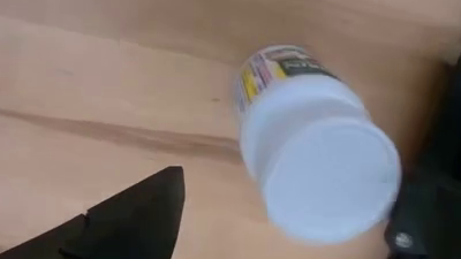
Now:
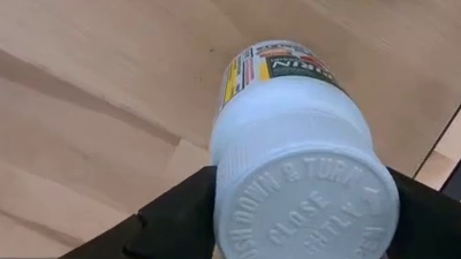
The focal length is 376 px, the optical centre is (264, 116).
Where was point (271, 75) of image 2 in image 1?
moved
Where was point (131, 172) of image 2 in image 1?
out of view
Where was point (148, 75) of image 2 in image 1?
out of view
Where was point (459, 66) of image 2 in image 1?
out of view
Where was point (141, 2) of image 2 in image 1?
out of view
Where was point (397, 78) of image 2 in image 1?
out of view
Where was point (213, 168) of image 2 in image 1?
on the gripper
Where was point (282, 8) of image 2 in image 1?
out of view
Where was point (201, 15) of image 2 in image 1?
out of view
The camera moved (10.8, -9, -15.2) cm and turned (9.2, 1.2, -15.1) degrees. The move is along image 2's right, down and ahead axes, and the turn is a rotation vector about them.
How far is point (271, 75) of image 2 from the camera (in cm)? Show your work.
Match in image 1: it moved, so can't triangulate
Depth ≈ 11.4 cm
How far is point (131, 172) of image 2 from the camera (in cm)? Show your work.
Match in image 1: out of view, so can't triangulate
Depth ≈ 33.6 cm
